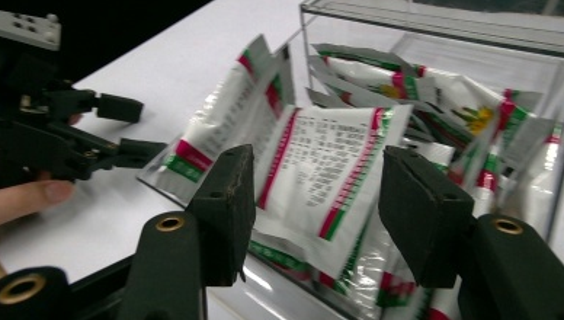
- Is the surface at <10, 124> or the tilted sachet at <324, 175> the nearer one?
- The tilted sachet at <324, 175> is the nearer one.
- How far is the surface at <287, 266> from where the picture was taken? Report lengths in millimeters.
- About 119 millimeters.
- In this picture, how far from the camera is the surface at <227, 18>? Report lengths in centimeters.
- Roughly 47.8 centimeters.
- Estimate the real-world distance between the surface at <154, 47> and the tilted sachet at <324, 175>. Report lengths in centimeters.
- Looks like 40.2 centimeters.
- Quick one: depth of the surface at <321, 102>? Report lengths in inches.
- That's 7.7 inches.
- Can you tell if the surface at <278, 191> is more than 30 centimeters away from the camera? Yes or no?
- no
